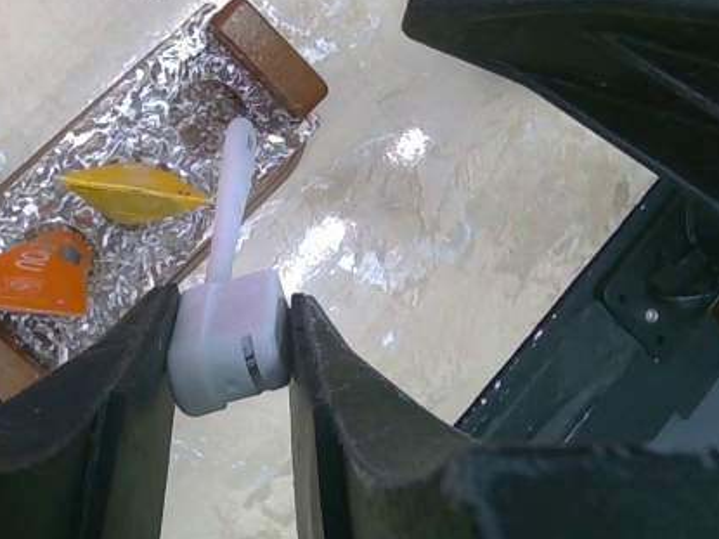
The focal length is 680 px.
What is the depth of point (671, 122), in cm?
13.0
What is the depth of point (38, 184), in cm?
28.3
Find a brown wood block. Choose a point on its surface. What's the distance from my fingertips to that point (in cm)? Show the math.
Where the fingertips would meet: pixel (233, 301), depth ≈ 14.8 cm
Brown wood block: pixel (238, 26), depth ≈ 29.2 cm
Ahead = object depth - fingertip depth = 29.2 - 14.8 = 14.4 cm
Right of the fingertips ≈ -0.6 cm
Down from the fingertips ≈ -9.4 cm
Total distance = √(ahead² + right² + down²) = √(14.4² + (-0.6)² + (-9.4)²) = 17.2 cm
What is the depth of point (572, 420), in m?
0.437
